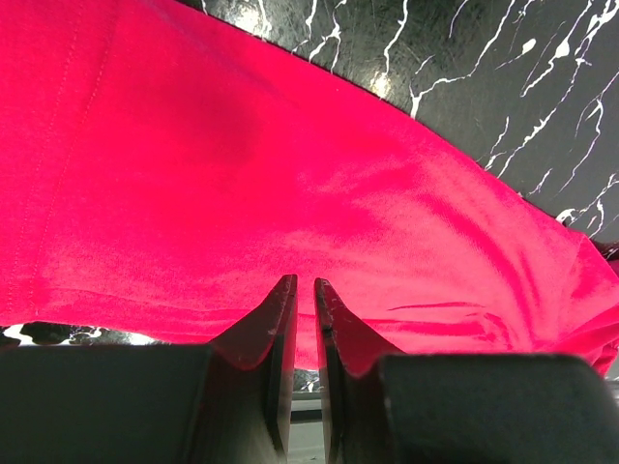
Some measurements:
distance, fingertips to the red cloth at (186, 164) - 66 mm.
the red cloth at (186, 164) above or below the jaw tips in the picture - Above.
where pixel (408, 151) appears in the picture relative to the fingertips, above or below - Above.
